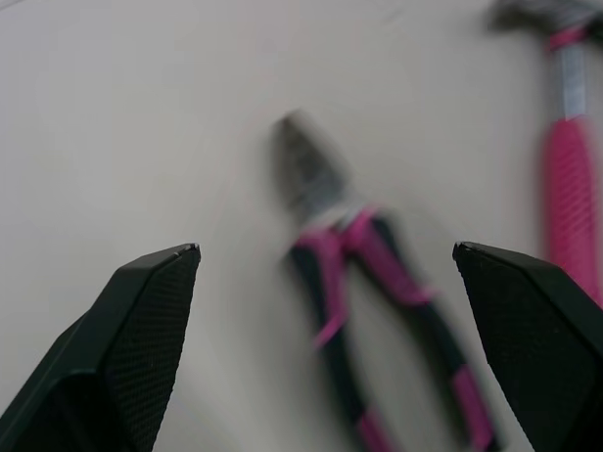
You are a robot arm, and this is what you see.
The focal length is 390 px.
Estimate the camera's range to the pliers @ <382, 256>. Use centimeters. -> Around 14.8 centimeters
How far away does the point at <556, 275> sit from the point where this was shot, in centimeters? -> Around 7.1 centimeters
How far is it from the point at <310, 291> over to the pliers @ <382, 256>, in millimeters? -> Around 31 millimeters
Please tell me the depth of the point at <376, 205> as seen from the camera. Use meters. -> Around 0.171 meters
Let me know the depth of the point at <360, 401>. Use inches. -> Around 5.1 inches
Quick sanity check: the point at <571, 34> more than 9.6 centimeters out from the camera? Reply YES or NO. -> YES
